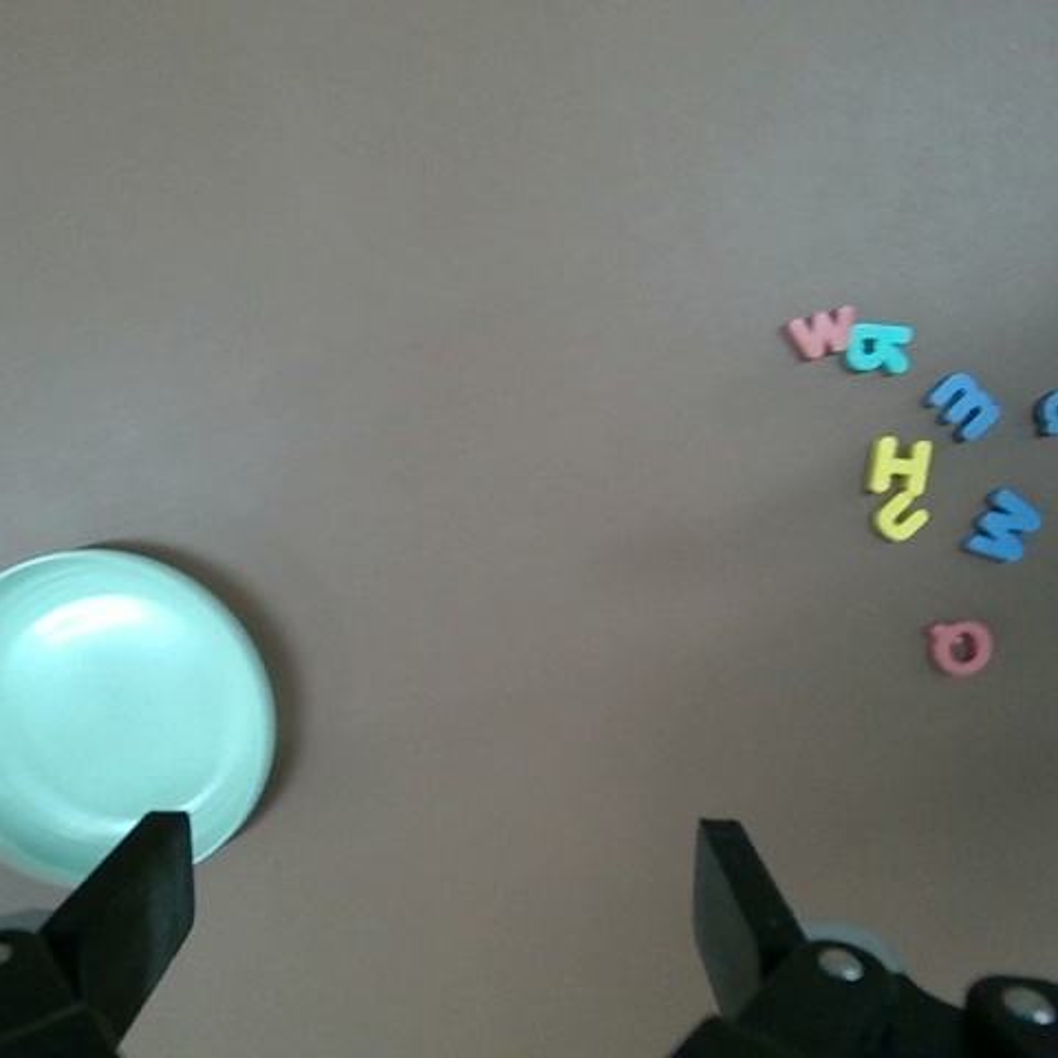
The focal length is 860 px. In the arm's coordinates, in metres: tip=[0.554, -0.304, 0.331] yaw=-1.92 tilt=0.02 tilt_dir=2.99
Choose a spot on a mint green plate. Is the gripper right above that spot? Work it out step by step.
Mint green plate: at (93, 693)
Spot straight below the gripper: (481, 584)
Gap right in the image ≈ -0.230 m
Gap up in the image ≈ -0.061 m
Image right, in the arm's axes = (cos(yaw), sin(yaw)) = (cos(-1.92), sin(-1.92)) = (-0.342, -0.940)
Image up, in the arm's axes = (-sin(yaw), cos(yaw)) = (0.940, -0.342)
Move = gap right * image right + gap up * image up = -0.230 * (-0.342, -0.940) + (-0.061) * (0.940, -0.342) = (0.021, 0.237) m
Goal = tip + move = (0.554, -0.304) + (0.021, 0.237) = (0.575, -0.067) m
Length of the move = sqrt(0.021^2 + 0.237^2) = 0.238 m
Lined up (within 0.02 m)? 0.238 >= 0.02, so no
